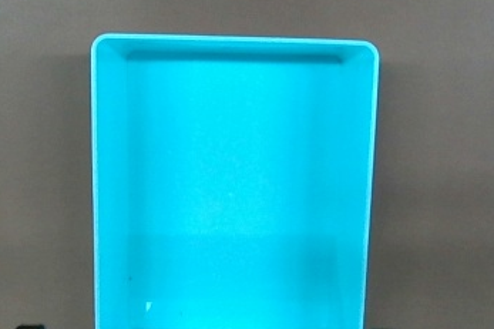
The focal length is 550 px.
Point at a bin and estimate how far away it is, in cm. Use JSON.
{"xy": [98, 224], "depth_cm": 47.3}
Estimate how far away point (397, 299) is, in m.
0.588
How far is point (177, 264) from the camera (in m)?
0.575
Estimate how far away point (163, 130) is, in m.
0.558
